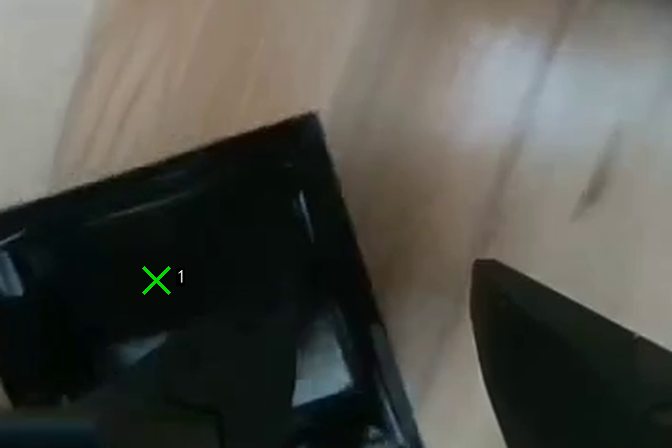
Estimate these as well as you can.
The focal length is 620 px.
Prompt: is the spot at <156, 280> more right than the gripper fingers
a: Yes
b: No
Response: b

